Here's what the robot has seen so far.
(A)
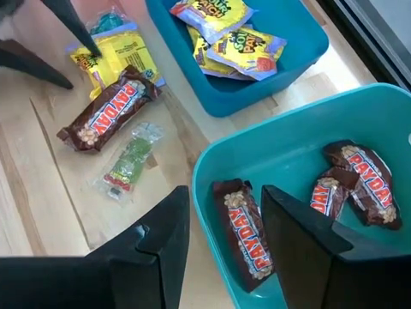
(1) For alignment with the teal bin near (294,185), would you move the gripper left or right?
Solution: Right
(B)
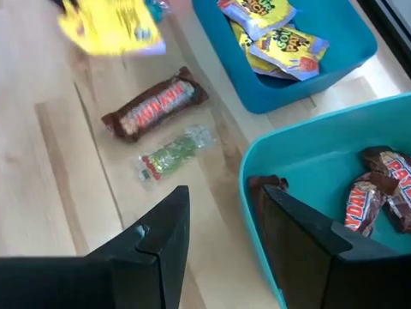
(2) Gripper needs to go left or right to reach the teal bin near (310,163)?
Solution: Right
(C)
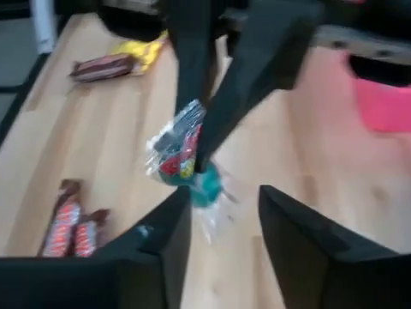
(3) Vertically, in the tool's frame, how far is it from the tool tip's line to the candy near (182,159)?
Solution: Up by 1.2 centimetres
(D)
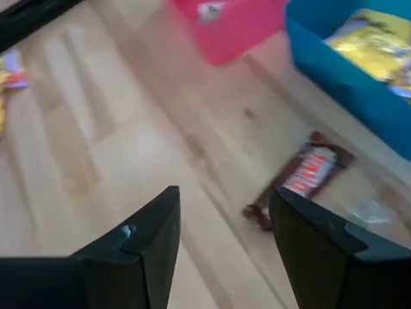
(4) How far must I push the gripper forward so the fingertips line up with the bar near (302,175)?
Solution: About 11.3 centimetres
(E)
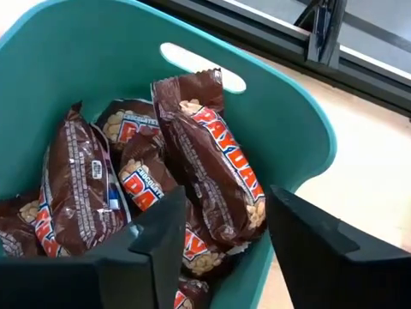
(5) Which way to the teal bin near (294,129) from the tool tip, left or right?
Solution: Right
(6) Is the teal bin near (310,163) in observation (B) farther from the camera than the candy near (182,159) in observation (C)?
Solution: Yes
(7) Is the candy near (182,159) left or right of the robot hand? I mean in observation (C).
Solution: Left
